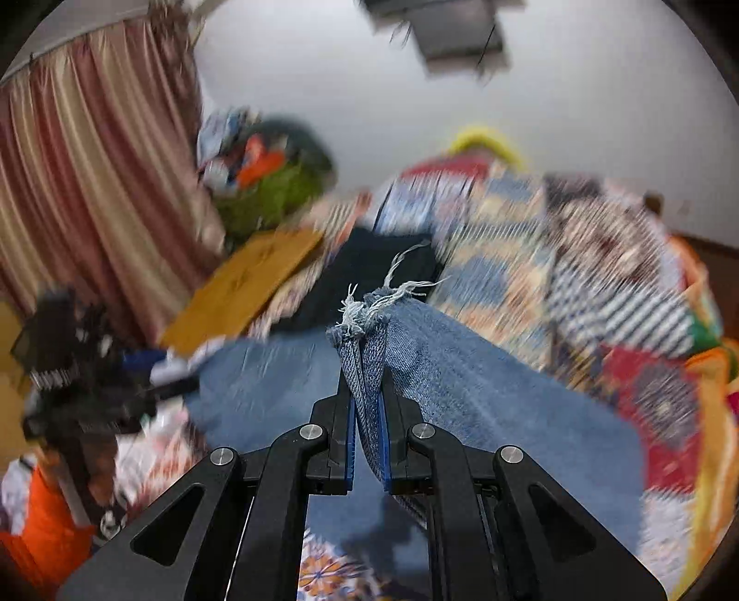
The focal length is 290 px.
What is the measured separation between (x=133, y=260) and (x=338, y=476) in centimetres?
171.2

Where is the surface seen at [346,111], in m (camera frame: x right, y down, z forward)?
(-0.081, -1.086, 1.320)

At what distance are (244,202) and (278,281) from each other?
3.530 feet

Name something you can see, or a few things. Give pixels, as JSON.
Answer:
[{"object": "frayed hem", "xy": [369, 318]}]

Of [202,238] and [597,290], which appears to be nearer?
[597,290]

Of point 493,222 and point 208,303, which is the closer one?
point 493,222

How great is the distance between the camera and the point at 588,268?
32.9 cm

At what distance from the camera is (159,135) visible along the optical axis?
4.034ft

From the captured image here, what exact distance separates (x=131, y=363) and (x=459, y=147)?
1496 millimetres

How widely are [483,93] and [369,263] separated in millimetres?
1154

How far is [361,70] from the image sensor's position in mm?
1105

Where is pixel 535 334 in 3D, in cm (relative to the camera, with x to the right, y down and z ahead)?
(20.0, 3.2, 28.4)

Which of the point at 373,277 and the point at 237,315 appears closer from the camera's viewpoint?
the point at 373,277

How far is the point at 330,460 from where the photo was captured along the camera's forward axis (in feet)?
0.25

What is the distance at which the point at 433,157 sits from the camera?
1.33 metres

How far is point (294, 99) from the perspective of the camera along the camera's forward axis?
1.36 metres

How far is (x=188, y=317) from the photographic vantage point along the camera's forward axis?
738 millimetres

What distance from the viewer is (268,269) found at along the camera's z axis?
78.2cm
